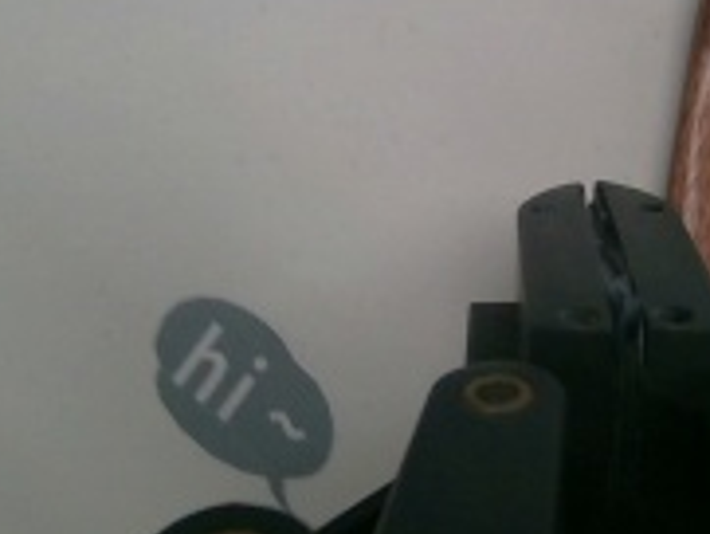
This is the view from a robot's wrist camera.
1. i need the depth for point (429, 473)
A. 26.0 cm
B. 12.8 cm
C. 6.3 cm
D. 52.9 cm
C
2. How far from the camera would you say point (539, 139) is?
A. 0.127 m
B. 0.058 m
A
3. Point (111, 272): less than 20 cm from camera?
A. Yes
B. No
A
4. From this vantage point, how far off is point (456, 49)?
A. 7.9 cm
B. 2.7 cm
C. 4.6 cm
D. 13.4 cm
D
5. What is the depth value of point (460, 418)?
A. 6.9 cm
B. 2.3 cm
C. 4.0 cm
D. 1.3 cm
A
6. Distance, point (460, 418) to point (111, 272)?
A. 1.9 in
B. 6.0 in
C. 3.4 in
C
